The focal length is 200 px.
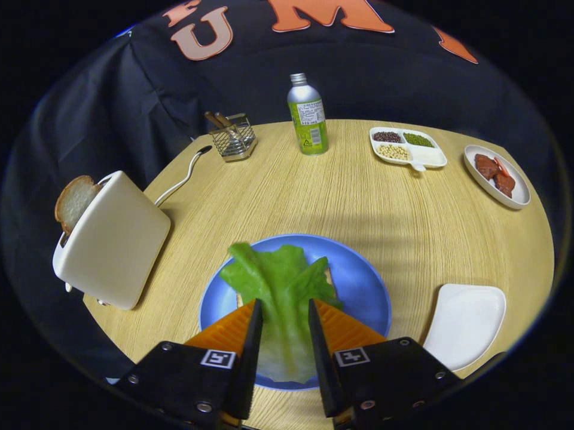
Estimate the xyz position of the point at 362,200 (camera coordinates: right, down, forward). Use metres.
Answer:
(0.117, -0.026, 0.292)

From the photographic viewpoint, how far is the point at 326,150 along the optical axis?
0.403 metres

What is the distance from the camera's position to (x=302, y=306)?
0.476 ft

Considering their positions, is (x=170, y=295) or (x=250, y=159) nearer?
(x=170, y=295)

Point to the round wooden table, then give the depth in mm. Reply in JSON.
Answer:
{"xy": [351, 197], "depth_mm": 303}

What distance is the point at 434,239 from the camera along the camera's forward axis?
213 mm

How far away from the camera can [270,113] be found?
0.669m

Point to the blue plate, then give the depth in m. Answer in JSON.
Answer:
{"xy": [360, 278], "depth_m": 0.193}

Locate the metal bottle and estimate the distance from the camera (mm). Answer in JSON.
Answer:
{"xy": [308, 115], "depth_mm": 318}

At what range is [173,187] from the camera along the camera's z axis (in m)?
0.455

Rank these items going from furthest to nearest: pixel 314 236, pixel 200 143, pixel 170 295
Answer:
pixel 200 143 > pixel 170 295 > pixel 314 236

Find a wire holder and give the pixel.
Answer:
(232,138)

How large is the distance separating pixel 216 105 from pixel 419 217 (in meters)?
0.909

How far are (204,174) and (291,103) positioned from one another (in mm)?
296

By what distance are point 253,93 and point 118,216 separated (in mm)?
670

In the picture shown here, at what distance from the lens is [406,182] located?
294mm

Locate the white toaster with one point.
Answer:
(110, 239)

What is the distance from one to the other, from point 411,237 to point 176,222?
424mm

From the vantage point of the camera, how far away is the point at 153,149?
768 millimetres

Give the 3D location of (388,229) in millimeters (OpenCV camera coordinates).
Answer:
(141, 22, 246)

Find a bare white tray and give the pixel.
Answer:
(464, 323)

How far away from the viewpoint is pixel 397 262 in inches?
8.30

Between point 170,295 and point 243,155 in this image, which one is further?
point 243,155
